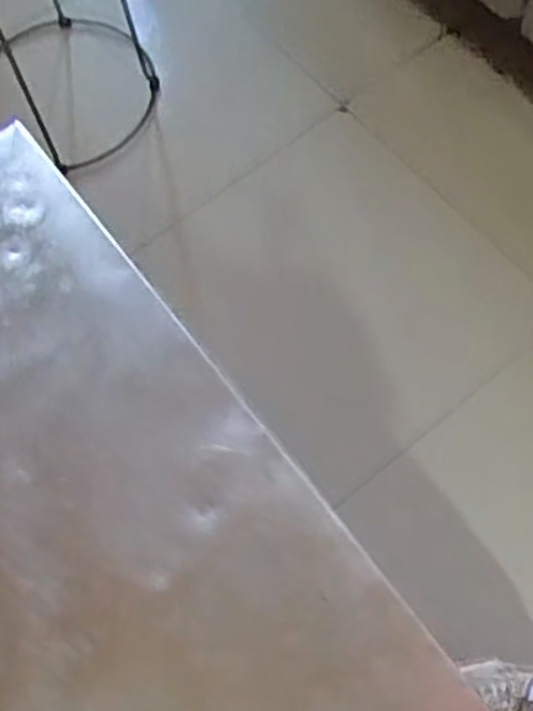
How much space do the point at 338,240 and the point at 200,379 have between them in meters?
0.942

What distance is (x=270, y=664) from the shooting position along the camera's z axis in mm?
580

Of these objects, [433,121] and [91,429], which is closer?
[91,429]

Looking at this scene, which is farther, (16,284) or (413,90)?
(413,90)

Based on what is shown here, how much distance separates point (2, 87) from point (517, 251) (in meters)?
0.941

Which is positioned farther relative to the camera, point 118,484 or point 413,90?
point 413,90

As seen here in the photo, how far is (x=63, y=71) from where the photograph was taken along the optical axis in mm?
1604

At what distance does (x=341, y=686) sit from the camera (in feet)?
1.877

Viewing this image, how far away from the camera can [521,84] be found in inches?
62.32

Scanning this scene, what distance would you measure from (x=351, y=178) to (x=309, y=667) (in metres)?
1.117

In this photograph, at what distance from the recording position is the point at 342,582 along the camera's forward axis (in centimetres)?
59.4

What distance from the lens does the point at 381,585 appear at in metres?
0.590

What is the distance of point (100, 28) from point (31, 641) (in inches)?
55.90

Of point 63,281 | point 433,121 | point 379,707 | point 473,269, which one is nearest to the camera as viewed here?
point 379,707

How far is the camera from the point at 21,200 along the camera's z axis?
2.411 ft

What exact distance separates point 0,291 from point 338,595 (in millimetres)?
359

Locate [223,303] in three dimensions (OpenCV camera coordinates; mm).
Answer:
(-78, -95, 1598)

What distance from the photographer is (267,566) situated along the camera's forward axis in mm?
601

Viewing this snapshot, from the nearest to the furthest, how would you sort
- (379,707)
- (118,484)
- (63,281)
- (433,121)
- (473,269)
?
(379,707) → (118,484) → (63,281) → (473,269) → (433,121)

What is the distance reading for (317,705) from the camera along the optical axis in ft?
1.870

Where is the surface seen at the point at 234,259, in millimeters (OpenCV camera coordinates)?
(-58, -172, 1566)

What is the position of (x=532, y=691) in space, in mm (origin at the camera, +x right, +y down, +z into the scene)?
(351, 443, 1115)

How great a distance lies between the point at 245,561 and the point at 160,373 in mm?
158
